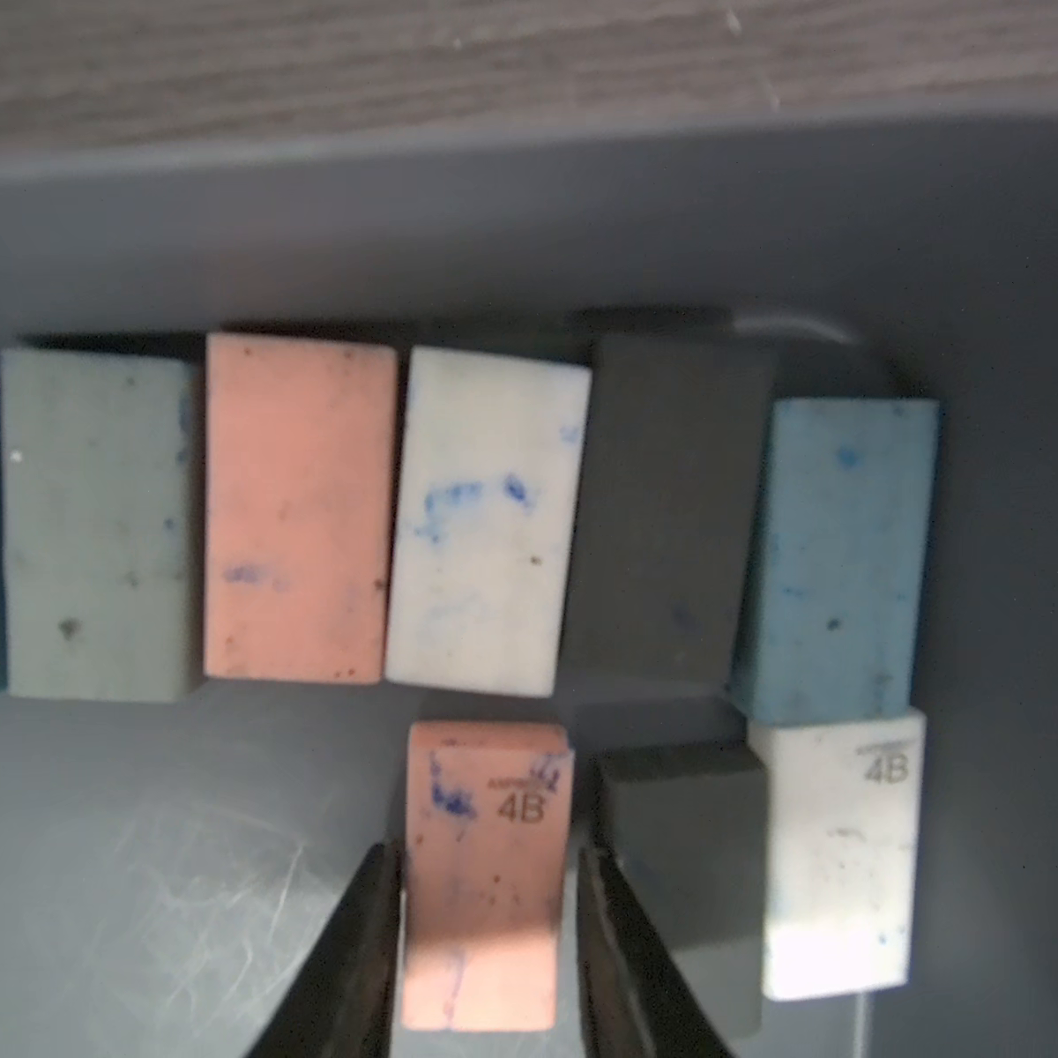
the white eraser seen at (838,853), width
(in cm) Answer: 2.3cm.
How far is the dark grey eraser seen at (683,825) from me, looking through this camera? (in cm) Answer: 8.9cm.
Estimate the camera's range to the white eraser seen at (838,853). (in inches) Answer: 3.6in.
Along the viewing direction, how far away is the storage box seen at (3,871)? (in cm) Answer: 9.7cm.
